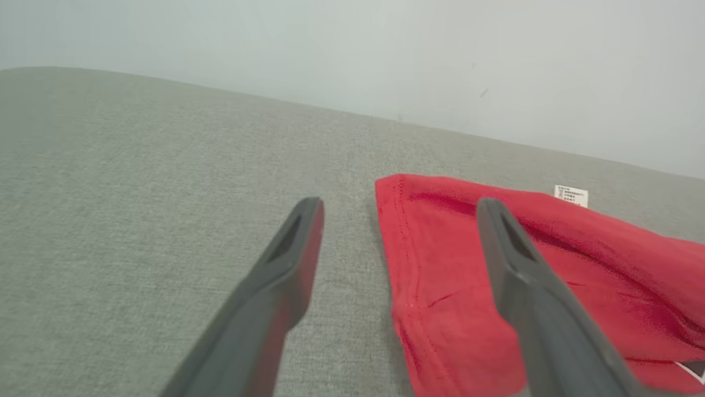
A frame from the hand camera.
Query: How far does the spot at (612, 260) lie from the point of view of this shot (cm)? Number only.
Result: 21.7
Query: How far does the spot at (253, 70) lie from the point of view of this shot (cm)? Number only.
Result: 55.3
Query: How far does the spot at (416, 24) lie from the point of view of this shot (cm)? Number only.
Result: 51.6
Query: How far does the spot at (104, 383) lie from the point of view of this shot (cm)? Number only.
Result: 16.0
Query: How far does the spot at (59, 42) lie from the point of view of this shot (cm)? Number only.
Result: 53.1
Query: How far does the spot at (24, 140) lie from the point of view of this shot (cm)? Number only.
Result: 27.3
